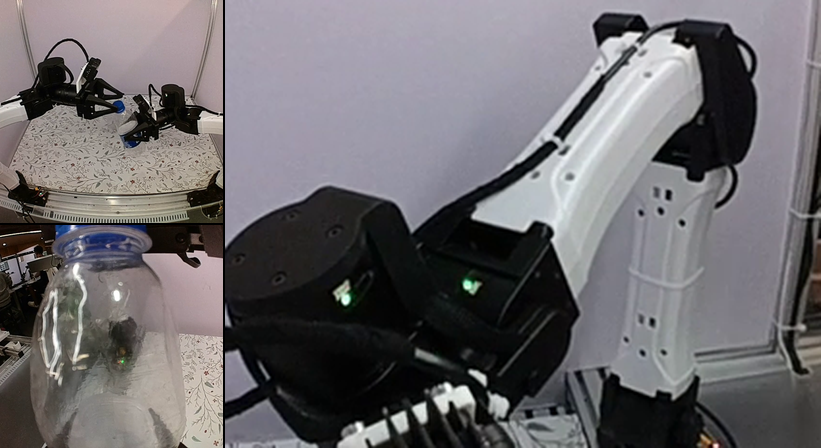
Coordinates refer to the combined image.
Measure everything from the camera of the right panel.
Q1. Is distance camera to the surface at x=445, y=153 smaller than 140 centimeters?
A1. Yes.

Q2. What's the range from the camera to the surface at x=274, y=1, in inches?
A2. The surface at x=274, y=1 sits about 23.6 inches away.

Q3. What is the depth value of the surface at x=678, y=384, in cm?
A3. 51.8 centimeters, roughly.

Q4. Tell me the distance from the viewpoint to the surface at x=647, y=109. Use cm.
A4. Looks like 36.7 centimeters.

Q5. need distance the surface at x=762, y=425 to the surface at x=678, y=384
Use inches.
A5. About 9.7 inches.

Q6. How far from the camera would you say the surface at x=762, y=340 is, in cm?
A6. 82.5 centimeters, roughly.

